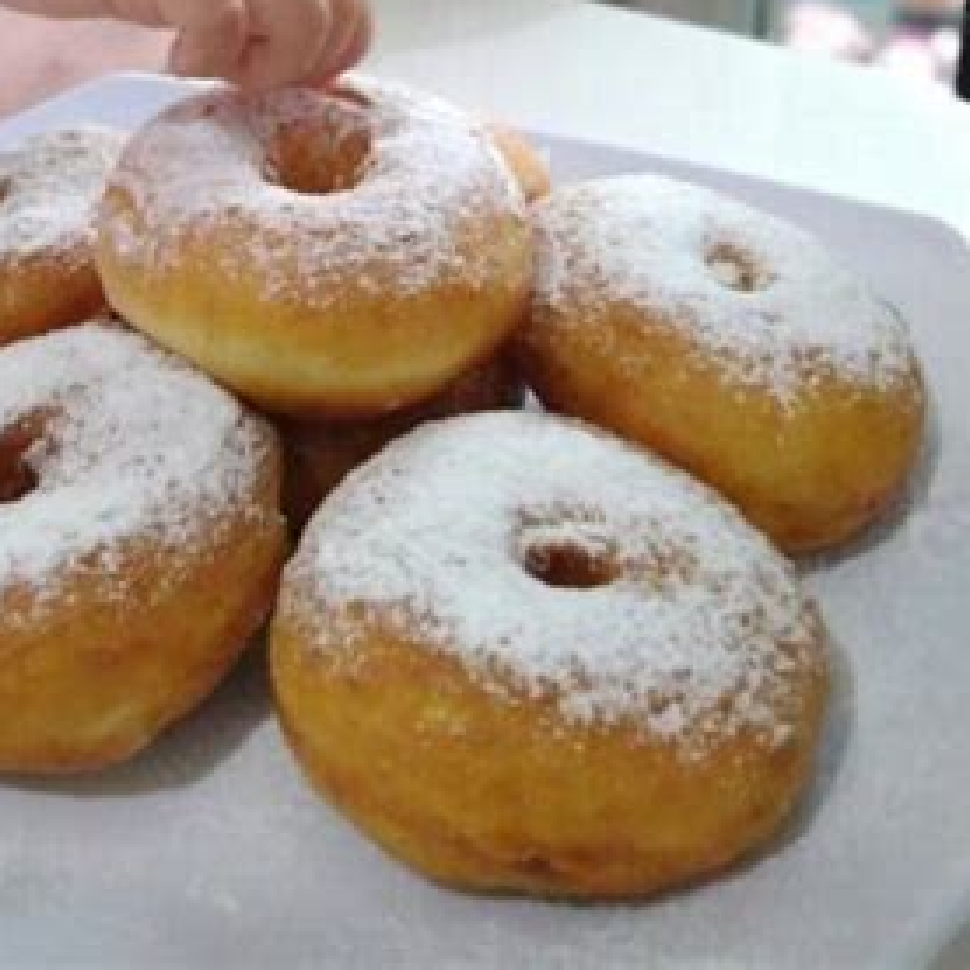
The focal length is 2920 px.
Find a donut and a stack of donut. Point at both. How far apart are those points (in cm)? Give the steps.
Donut: pixel (544, 660), depth ≈ 43.4 cm
Stack of donut: pixel (362, 477), depth ≈ 47.4 cm
Gap across the image ≈ 3.6 cm
Depth gap = 47.4 − 43.4 = 4.0 cm
Straight-line distance = √(gap across the image² + depth gap²) = √(3.6² + 4.0²) = 5.4 cm
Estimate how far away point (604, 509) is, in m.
0.462
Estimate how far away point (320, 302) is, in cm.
47.7
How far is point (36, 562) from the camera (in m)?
0.458
